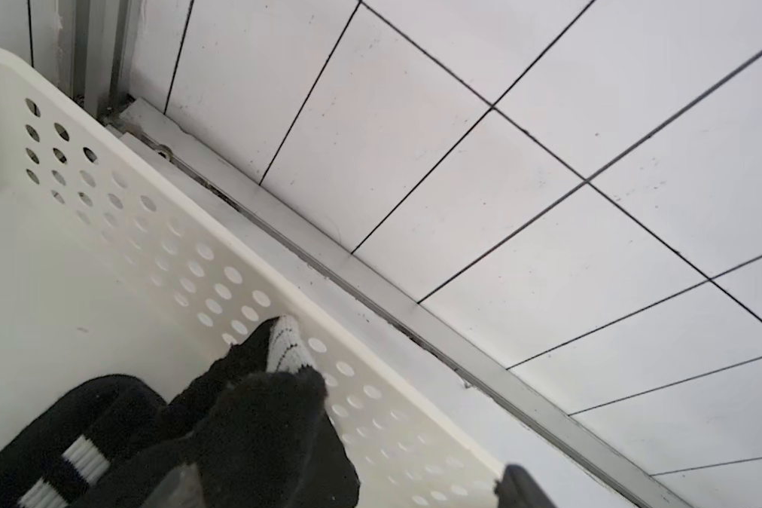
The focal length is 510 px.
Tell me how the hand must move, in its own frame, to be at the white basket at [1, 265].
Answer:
left by 6.1 in; down by 1.8 in; forward by 5.4 in
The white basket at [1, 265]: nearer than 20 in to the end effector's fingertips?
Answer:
yep
